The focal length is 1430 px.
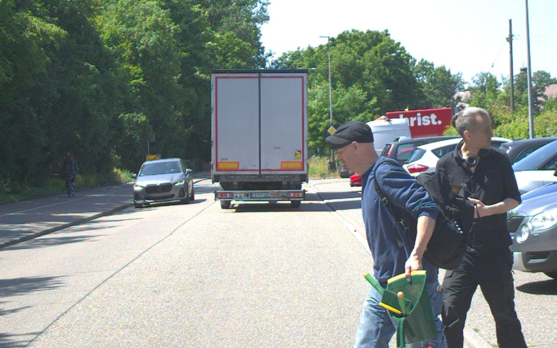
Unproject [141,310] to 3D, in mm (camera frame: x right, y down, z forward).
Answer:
(-1370, 1358, 14263)

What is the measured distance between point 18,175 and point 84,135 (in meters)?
16.7

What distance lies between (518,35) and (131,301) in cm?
6514

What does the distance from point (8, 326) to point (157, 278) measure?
14.7ft

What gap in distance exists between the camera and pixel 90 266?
2030 centimetres

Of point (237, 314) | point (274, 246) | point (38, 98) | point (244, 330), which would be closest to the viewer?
point (244, 330)

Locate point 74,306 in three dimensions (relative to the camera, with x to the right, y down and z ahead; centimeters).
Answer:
(-212, 136, 1474)

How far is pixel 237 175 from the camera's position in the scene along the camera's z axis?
123 ft

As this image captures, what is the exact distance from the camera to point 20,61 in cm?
5038

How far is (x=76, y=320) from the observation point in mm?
13470

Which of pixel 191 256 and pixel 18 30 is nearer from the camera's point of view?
pixel 191 256

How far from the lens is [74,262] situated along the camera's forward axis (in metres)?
21.6

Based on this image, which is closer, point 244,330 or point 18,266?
point 244,330

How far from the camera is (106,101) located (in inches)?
2690

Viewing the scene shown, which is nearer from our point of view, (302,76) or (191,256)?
(191,256)

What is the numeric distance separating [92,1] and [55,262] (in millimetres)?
52909

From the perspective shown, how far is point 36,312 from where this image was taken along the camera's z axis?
14464mm

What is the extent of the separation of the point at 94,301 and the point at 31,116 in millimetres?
45439

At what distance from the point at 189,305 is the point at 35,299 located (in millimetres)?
2196

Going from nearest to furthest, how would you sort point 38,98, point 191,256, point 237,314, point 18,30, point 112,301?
1. point 237,314
2. point 112,301
3. point 191,256
4. point 18,30
5. point 38,98

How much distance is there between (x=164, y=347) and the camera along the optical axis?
1149 centimetres

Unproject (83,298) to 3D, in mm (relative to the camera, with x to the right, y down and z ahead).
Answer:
(-2138, 1352, 15642)

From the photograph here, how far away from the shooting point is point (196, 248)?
74.7ft
